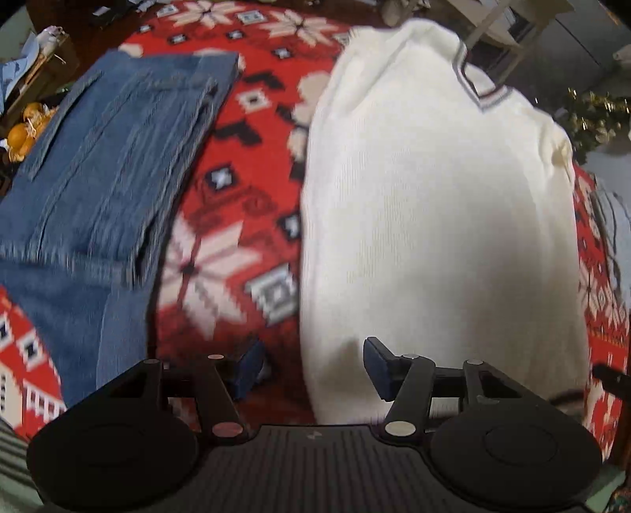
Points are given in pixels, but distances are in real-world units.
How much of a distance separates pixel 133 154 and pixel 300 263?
0.144 m

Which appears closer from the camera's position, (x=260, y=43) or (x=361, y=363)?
(x=361, y=363)

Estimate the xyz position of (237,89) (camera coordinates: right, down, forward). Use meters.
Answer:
(-0.073, -0.173, 0.224)

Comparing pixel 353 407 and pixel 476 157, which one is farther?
pixel 476 157

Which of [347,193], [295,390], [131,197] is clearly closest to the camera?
[131,197]

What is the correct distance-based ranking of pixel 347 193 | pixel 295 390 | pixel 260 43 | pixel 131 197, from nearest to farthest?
pixel 131 197 < pixel 295 390 < pixel 347 193 < pixel 260 43

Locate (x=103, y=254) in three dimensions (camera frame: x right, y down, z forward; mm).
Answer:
(-128, -14, 143)

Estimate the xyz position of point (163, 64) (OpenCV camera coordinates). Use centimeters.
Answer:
(-13.4, -18.6, 18.0)

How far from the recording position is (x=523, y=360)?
23.0 centimetres

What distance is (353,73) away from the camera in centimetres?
24.3

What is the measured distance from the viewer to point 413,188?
235 millimetres

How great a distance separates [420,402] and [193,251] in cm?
17.2

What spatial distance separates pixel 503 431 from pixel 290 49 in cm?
35.6

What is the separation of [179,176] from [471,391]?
0.636 ft

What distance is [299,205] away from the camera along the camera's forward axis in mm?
214

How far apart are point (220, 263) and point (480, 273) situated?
220 mm

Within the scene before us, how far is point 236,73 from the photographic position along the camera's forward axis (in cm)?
22.6

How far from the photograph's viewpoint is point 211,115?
183mm

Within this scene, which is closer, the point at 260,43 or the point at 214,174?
the point at 214,174

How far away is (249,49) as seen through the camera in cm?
23.9

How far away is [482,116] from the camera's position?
0.292 meters

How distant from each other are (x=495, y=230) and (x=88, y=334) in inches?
13.92

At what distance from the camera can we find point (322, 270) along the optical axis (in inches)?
7.96
